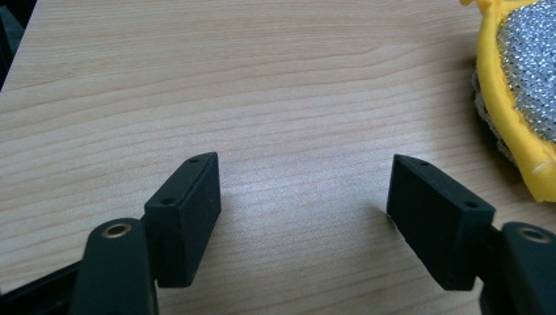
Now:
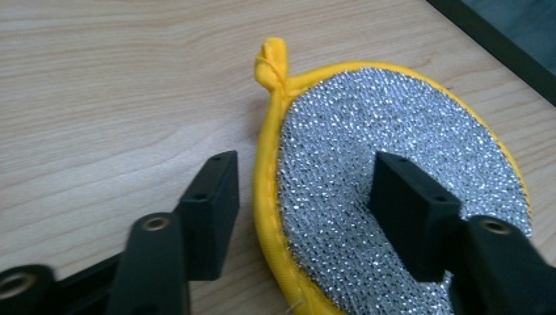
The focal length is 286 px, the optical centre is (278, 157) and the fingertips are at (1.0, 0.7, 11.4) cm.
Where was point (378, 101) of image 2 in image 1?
out of view
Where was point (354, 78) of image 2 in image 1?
out of view
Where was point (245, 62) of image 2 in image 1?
[430, 10]
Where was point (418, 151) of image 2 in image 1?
out of view
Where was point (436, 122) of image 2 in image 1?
out of view
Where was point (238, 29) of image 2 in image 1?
out of view
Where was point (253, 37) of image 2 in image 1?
out of view
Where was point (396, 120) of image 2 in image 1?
out of view
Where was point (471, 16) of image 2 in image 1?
out of view
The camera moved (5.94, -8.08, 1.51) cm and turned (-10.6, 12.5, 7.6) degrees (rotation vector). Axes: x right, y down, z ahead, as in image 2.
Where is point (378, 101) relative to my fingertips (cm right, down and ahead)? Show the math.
Same point in image 1: out of view, so can't triangulate
Depth: about 12.4 cm
Right of the camera = (x - centre x) * depth / focal length = (378 - 278) * 12.4 / 286 = 4.3 cm
Down from the camera = (y - centre y) * depth / focal length = (101 - 157) * 12.4 / 286 = -2.4 cm
Offset = (right, down, depth) - fingertips = (4.3, -2.4, 12.4) - (1.0, 0.7, 11.4) = (3.3, -3.1, 1.0) cm
If I closed now, would that point be between the fingertips? no
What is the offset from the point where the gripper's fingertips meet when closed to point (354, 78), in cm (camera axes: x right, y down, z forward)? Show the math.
Same point in image 1: out of view, so can't triangulate
Depth: about 12.6 cm
Right of the camera = (x - centre x) * depth / focal length = (354 - 278) * 12.6 / 286 = 3.3 cm
Down from the camera = (y - centre y) * depth / focal length = (78 - 157) * 12.6 / 286 = -3.5 cm
Offset = (right, down, depth) - fingertips = (3.3, -3.5, 12.6) - (1.0, 0.7, 11.4) = (2.3, -4.2, 1.2) cm
If I closed now, would that point be between the fingertips? no
